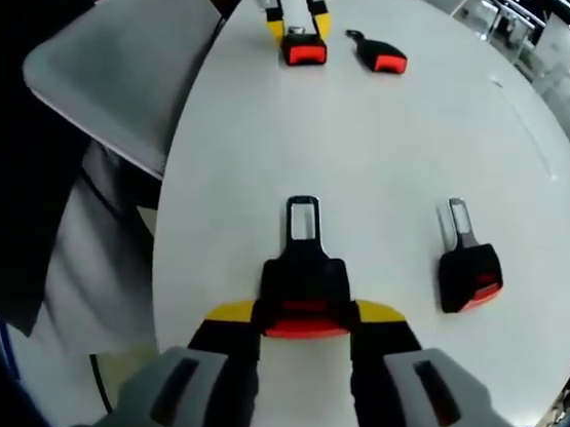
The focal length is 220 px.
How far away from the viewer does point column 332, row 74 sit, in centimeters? 21.4 centimeters.
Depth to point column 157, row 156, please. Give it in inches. 7.2 inches.
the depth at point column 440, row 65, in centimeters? 24.1 centimeters.
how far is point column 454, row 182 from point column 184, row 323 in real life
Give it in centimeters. 25.1 centimeters.
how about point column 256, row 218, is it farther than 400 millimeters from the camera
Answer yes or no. No.
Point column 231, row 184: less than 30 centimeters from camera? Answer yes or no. Yes.
